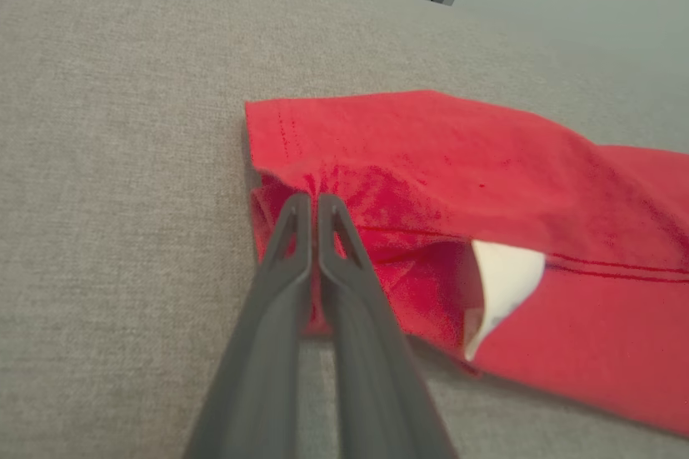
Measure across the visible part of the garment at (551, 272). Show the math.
Real span ≈ 8.7 cm
Opposite edges: (532, 385), (575, 134)
Span in pixels = √((575 - 532)² + (385 - 134)²) = 255 px
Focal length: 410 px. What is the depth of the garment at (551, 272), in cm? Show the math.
Depth = focal length · real span / span in pixels = 410 · 8.7 / 255 = 14.0 cm
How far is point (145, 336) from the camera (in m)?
0.11
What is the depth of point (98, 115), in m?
0.15
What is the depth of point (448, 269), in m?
0.12
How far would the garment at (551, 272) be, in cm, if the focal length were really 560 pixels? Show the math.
Depth = focal length · real span / span in pixels = 560 · 8.7 / 255 = 19.1 cm
